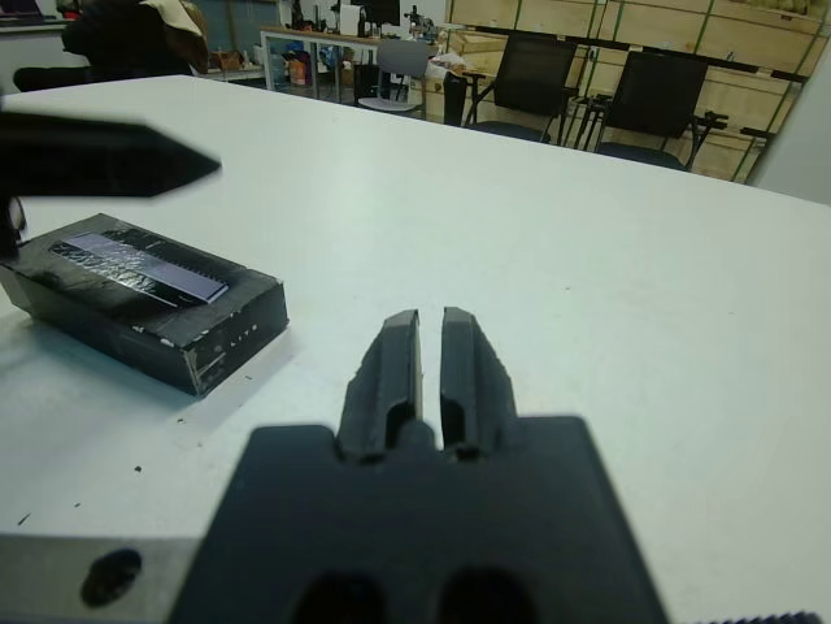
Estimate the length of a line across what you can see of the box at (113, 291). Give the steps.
True span ≈ 11.1 cm
Edge pixels: (18, 256), (261, 346)
Span in the image = √((261 − 18)² + (346 − 256)²) = 259 px
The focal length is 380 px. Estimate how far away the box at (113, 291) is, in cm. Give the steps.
Distance = focal length × true span ÷ span in the image = 380 × 11.1 ÷ 259 = 16.3 cm
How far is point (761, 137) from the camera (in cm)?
193.7
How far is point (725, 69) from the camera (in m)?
1.877
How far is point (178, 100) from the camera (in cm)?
57.3
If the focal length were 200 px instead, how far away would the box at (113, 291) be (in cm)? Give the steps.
Distance = focal length × true span ÷ span in the image = 200 × 11.1 ÷ 259 = 8.6 cm
